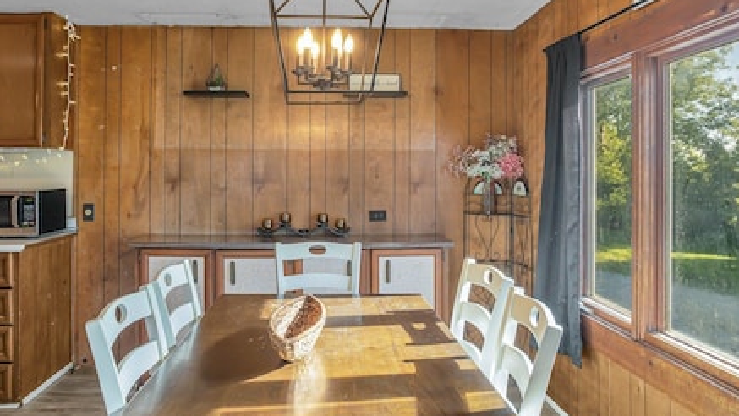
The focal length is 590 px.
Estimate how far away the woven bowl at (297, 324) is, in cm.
177.1
